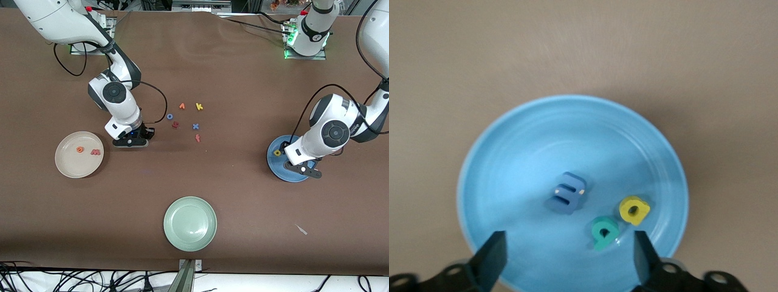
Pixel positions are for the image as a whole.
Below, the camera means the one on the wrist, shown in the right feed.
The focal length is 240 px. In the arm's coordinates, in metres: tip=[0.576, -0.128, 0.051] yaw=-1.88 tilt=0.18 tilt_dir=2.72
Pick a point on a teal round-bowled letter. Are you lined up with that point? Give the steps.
Teal round-bowled letter: at (605, 232)
Going straight down, the gripper lands at: (575, 202)
Gap right in the picture ≈ 0.027 m
Gap up in the picture ≈ -0.035 m
Picture right, in the arm's axes = (cos(yaw), sin(yaw)) = (cos(-1.88), sin(-1.88)) = (-0.304, -0.953)
Picture up, in the arm's axes = (-sin(yaw), cos(yaw)) = (0.953, -0.304)
Move = gap right · picture right + gap up · picture up = 0.027 · (-0.304, -0.953) + (-0.035) · (0.953, -0.304) = (-0.042, -0.015) m
Goal = tip + move = (0.576, -0.128) + (-0.042, -0.015) = (0.534, -0.143) m
Distance to move = √((-0.042)² + (-0.015)²) = 0.045 m
Lined up (within 0.02 m)? 0.045 ≥ 0.02, so no
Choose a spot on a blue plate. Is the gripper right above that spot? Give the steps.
Blue plate: at (572, 115)
Going straight down, the gripper lands at: (575, 202)
Gap right in the picture ≈ -0.001 m
Gap up in the picture ≈ 0.077 m
Picture right, in the arm's axes = (cos(yaw), sin(yaw)) = (cos(-1.88), sin(-1.88)) = (-0.304, -0.953)
Picture up, in the arm's axes = (-sin(yaw), cos(yaw)) = (0.953, -0.304)
Move = gap right · picture right + gap up · picture up = -0.001 · (-0.304, -0.953) + 0.077 · (0.953, -0.304) = (0.074, -0.022) m
Goal = tip + move = (0.576, -0.128) + (0.074, -0.022) = (0.650, -0.150) m
Distance to move = √(0.074² + (-0.022)²) = 0.077 m
Lined up (within 0.02 m)? 0.077 ≥ 0.02, so no
